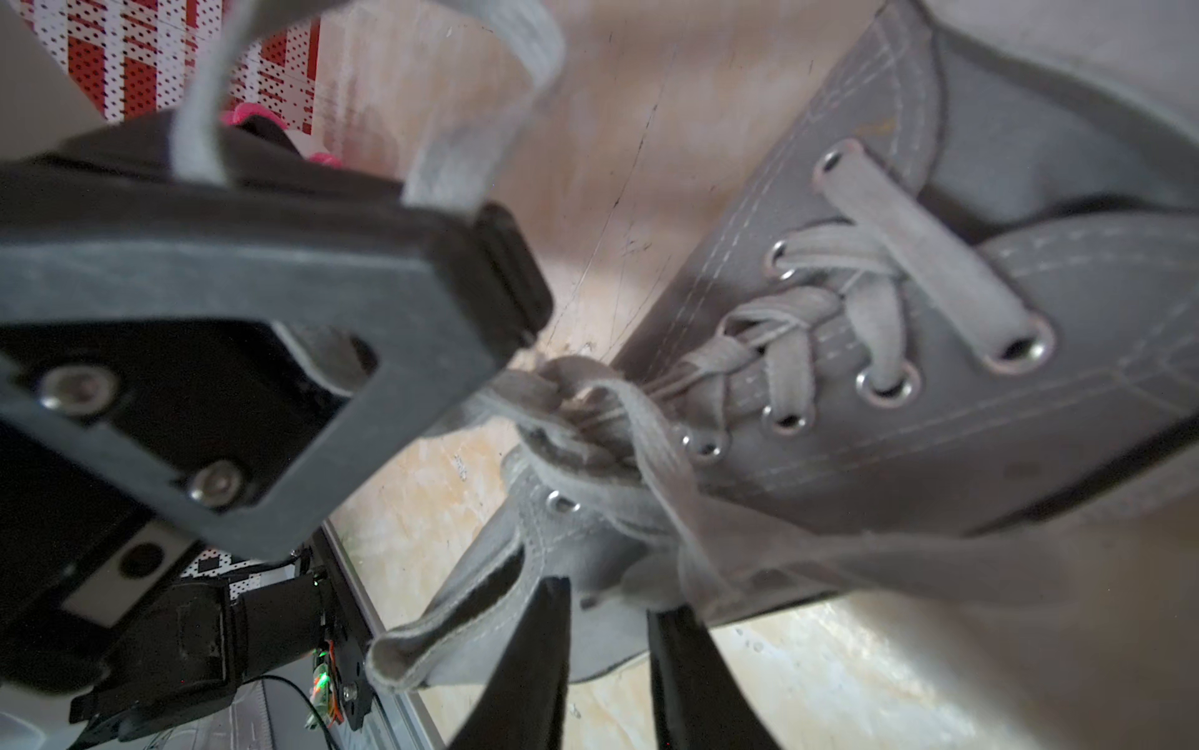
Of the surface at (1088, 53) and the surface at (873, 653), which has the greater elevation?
surface at (1088, 53)
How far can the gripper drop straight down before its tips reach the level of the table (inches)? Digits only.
2
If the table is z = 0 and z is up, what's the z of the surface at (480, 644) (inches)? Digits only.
2
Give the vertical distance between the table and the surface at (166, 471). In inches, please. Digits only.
5
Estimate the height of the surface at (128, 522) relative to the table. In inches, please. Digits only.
5
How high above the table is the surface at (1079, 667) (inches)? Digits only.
0
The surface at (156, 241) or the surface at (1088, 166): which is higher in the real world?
surface at (156, 241)
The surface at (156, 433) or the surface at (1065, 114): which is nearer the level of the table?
surface at (1065, 114)
